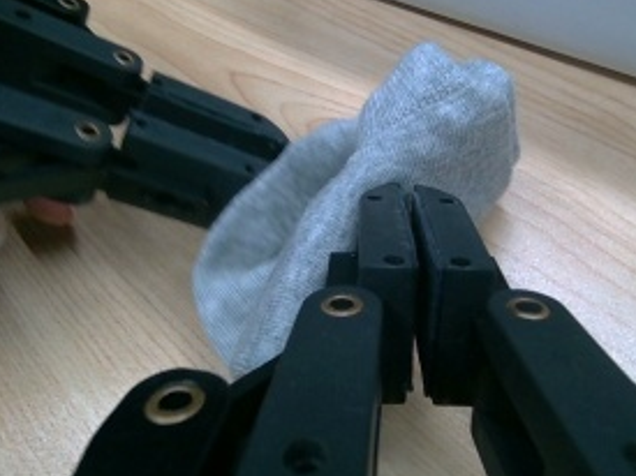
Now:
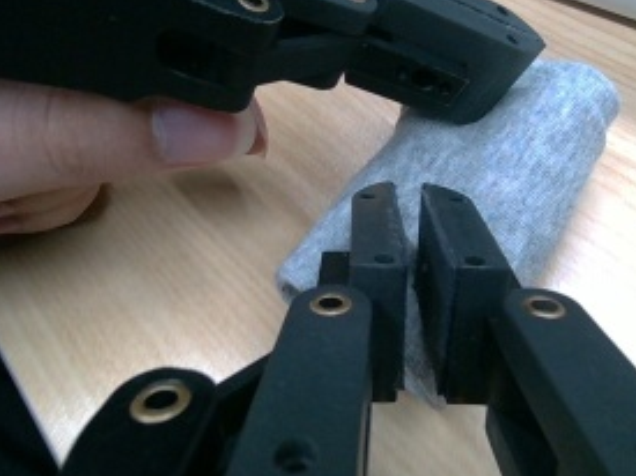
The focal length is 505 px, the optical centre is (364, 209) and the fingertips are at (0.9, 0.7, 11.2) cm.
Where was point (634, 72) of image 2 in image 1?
[565, 108]
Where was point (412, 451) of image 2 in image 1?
out of view
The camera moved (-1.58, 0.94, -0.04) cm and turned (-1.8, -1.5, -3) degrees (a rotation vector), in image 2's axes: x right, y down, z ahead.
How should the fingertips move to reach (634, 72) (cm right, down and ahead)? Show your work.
In image 1: (565, 108)
Lens distortion: small
Corrected for the turn = (565, 108) rotated by (1.8, 1.5, 3) degrees = (587, 101)
Parallax in x = 587 - 634 = -47 px
Pixels from centre = 587 - 364 = 223 px
Depth = (focal length · move right - pixels from centre · move ahead) / parallax = (505 · (-1.58) - 223 · (-0.04)) / (-47) = (-797.9 - (-8.92)) / (-47) = -788.98 / (-47) = 16.8 cm
Right of the camera = (x - centre x) · depth / focal length = (634 - 364) · 16.8 / 505 = 9.0 cm
Down from the camera = (y - centre y) · depth / focal length = (72 - 209) · 16.8 / 505 = -4.6 cm
From the fingertips = (right, down, depth) - fingertips = (9.0, -4.6, 16.8) - (0.9, 0.7, 11.2) = (8.1, -5.3, 5.6) cm
Is that point where the fingertips would close? no
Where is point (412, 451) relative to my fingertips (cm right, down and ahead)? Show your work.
In image 1: out of view, so can't triangulate
Depth by eye ≈ 10.8 cm
Right of the camera = (x - centre x) · depth / focal length = (412 - 364) · 10.8 / 505 = 1.0 cm
Down from the camera = (y - centre y) · depth / focal length = (451 - 209) · 10.8 / 505 = 5.2 cm
From the fingertips = (right, down, depth) - fingertips = (1.0, 5.2, 10.8) - (0.9, 0.7, 11.2) = (0.1, 4.5, -0.4) cm
Is that point where the fingertips would close? no
